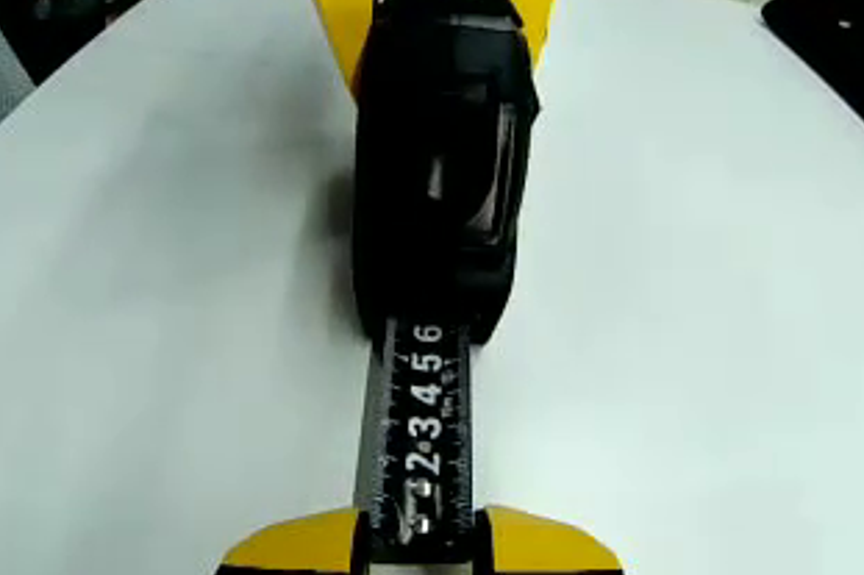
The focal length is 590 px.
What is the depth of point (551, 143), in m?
0.265
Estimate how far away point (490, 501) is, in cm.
13.6
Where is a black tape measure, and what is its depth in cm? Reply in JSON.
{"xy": [420, 515], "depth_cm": 12.0}
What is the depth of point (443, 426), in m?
0.139
